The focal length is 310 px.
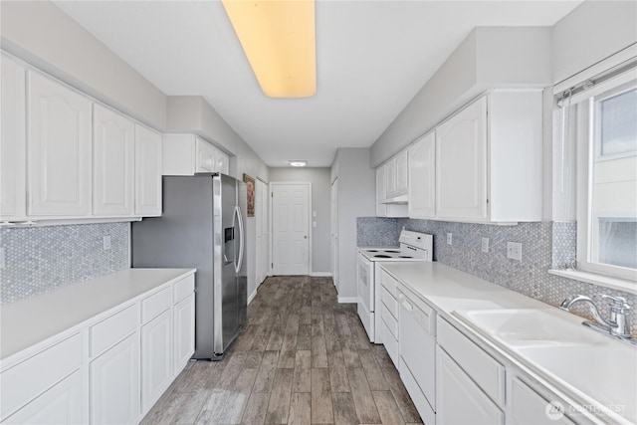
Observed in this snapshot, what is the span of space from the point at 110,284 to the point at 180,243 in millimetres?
679

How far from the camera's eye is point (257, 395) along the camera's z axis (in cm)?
233

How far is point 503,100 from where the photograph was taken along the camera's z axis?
1.71 m

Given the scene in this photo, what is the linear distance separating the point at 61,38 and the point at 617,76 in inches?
104

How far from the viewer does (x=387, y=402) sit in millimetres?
2238

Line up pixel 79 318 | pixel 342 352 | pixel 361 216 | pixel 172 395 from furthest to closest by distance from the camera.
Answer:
pixel 361 216, pixel 342 352, pixel 172 395, pixel 79 318

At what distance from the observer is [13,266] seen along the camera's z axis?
1.70 metres

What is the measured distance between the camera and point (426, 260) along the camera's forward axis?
3.23 m

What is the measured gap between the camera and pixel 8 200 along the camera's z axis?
4.57 ft

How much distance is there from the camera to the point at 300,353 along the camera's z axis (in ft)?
9.86

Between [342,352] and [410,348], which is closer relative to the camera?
[410,348]

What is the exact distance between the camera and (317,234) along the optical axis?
6758mm

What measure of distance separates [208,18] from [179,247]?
1.89 metres

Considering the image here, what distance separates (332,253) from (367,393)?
12.3 feet

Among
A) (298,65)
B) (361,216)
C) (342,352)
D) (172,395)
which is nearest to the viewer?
(298,65)

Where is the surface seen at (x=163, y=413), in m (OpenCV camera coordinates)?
(-1.05, 1.36, 2.09)

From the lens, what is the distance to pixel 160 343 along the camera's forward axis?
2.20 metres

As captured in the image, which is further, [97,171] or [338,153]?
[338,153]

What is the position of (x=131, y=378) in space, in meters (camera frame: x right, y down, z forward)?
(-1.13, 1.01, 1.87)

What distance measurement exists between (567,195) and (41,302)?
2940 millimetres

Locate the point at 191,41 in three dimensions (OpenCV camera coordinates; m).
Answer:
(-0.75, -1.01, 1.83)

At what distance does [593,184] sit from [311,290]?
450 cm
